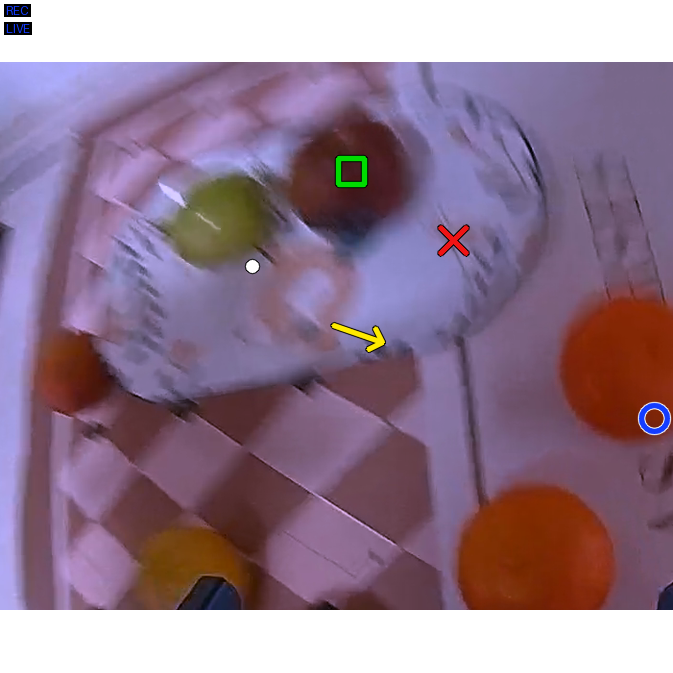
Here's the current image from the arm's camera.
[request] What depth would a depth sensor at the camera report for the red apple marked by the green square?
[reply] 28.0 cm
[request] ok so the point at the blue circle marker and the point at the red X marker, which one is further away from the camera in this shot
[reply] The point at the red X marker
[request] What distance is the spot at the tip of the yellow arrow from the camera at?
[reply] 28.0 cm
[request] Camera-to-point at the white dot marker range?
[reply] 35.0 cm
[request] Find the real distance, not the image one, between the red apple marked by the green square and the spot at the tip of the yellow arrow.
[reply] 8.4 cm
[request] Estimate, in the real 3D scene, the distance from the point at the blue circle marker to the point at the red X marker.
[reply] 13.9 cm
